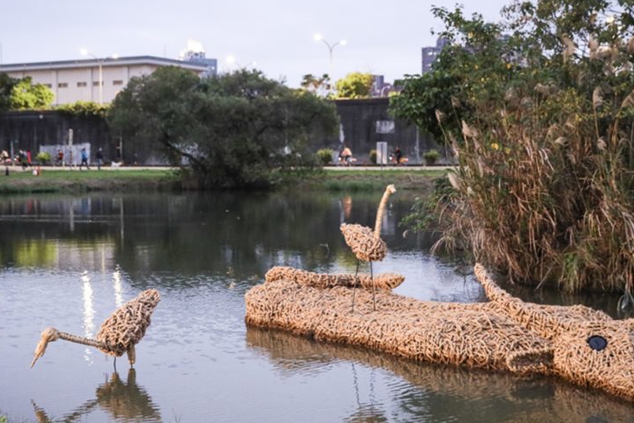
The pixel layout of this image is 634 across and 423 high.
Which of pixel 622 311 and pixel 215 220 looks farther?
pixel 215 220

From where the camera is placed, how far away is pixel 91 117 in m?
66.0

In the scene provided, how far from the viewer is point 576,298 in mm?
13749

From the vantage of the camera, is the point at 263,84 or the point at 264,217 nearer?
the point at 264,217

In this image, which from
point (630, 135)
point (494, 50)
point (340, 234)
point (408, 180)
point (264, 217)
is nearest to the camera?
point (630, 135)

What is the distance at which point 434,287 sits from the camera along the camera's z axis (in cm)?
1577

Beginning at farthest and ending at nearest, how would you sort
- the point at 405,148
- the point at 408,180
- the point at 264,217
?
the point at 405,148 → the point at 408,180 → the point at 264,217

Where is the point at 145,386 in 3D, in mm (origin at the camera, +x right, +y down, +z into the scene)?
(-1525, 1556, 9537)

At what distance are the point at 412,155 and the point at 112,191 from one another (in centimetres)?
2191

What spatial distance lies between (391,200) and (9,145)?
126 feet

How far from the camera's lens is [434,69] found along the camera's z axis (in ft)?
59.8

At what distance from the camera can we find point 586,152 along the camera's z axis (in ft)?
46.2

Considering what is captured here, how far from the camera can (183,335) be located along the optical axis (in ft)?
38.8

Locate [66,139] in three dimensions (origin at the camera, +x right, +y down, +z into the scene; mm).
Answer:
(-15486, -4420, 66944)

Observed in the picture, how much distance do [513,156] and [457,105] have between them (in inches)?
116

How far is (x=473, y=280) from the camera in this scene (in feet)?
53.8

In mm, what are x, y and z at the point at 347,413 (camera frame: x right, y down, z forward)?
(248, 1642, 8679)

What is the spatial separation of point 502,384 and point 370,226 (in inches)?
700

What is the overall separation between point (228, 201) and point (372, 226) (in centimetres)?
1097

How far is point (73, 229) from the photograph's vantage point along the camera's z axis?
83.0 ft

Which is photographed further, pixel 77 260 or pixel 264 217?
pixel 264 217

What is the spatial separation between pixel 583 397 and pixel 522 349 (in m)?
0.83

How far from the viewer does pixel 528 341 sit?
9.63 m
